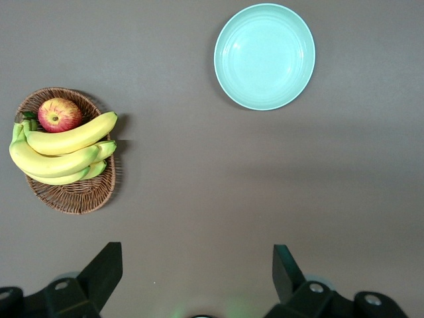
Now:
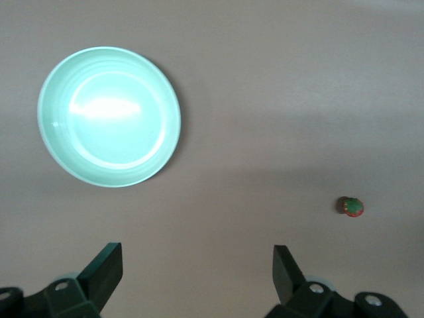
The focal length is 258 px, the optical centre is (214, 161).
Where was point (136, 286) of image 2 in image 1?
[261, 192]
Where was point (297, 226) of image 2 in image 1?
[389, 149]
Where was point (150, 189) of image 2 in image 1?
[281, 115]
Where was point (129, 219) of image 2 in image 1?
[262, 139]
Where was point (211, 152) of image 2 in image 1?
[330, 87]
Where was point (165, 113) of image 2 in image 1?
[301, 55]
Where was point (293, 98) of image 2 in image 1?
[398, 45]
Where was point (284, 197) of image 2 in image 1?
[382, 125]
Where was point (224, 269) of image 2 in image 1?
[329, 182]
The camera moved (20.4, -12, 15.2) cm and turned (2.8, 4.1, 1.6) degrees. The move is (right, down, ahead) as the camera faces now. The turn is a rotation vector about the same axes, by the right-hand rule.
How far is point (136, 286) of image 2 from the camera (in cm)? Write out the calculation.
Same point in image 1: (261, 192)
Lens distortion: small
Corrected for the turn = (261, 192) rotated by (-2.8, -4.1, -1.6) degrees = (243, 203)
Parallax in x = 243 - 136 = 107 px
Pixels from centre = 243 - 214 = 29 px
Depth = (focal length * move right - pixels from centre * move ahead) / parallax = (258 * 20.4 - 29 * 15.2) / 107 = (5263.2 - 440.8) / 107 = 4822.4 / 107 = 45.1 cm
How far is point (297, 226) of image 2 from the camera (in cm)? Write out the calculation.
Same point in image 1: (389, 149)
Lens distortion: small
Corrected for the turn = (389, 149) rotated by (-2.8, -4.1, -1.6) degrees = (363, 157)
Parallax in y = 157 - 226 = -69 px
Pixels from centre = 157 - 161 = -4 px
Depth = (focal length * move down - pixels from centre * move ahead) / parallax = (258 * (-12) - (-4) * 15.2) / (-69) = (-3096 - (-60.8)) / (-69) = -3035.2 / (-69) = 44.0 cm
